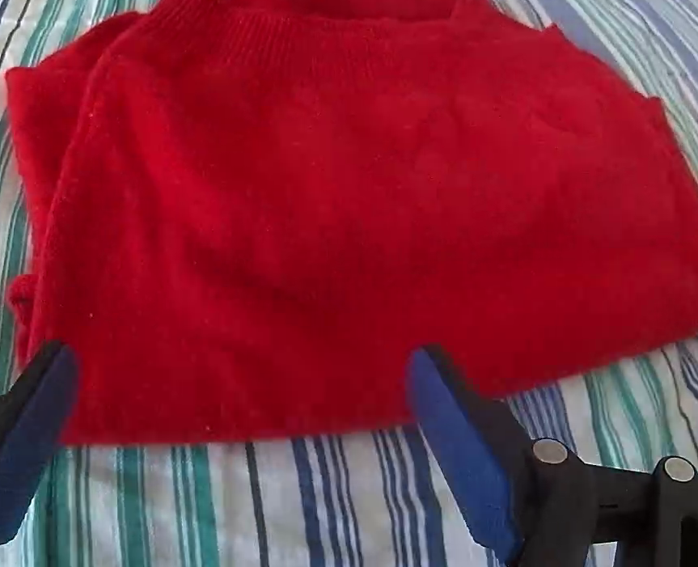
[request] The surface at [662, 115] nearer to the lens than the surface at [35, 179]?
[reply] no
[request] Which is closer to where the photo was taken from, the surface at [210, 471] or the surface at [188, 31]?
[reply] the surface at [210, 471]
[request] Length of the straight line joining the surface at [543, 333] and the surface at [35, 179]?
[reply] 0.209 m
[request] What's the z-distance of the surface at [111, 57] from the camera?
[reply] 0.188 m
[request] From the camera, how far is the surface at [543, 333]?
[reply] 0.192 m
